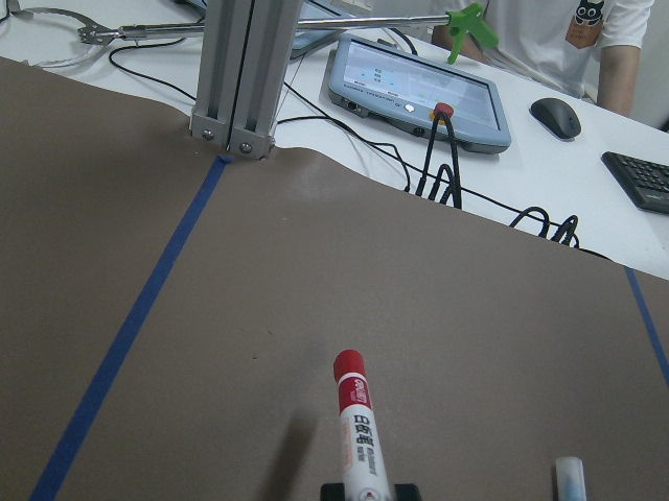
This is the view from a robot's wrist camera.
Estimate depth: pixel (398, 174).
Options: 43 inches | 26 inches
26 inches
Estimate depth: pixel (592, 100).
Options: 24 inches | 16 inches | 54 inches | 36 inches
54 inches
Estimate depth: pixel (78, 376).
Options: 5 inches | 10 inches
10 inches
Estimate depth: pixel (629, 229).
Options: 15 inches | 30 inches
30 inches
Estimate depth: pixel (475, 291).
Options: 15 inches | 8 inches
15 inches
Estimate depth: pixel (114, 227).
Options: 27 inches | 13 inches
13 inches
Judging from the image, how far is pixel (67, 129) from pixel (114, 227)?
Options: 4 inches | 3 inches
4 inches
